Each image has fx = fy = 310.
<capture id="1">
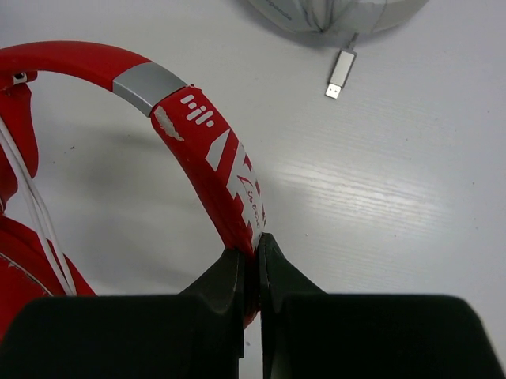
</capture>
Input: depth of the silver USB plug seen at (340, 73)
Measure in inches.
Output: 12.1 in
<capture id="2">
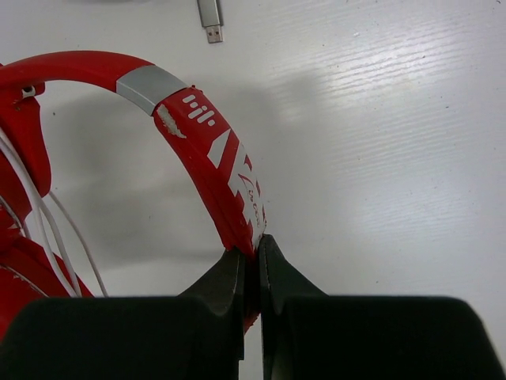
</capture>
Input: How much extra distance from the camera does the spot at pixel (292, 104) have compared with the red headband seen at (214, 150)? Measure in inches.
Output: 6.2 in
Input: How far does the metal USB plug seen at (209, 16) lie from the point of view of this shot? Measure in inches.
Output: 9.6 in
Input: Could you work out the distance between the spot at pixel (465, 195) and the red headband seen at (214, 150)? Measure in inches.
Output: 9.8 in
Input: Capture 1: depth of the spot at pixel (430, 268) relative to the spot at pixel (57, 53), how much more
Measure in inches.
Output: 8.1 in
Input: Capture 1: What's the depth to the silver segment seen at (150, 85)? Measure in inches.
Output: 3.8 in
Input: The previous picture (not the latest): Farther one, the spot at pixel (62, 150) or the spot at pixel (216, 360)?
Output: the spot at pixel (62, 150)
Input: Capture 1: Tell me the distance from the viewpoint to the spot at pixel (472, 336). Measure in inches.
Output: 1.2 in
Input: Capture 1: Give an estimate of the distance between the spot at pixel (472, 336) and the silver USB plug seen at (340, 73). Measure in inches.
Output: 12.3 in
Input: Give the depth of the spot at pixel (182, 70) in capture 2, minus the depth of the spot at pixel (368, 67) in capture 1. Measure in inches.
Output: -1.9 in
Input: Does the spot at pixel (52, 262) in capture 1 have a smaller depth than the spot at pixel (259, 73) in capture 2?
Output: yep
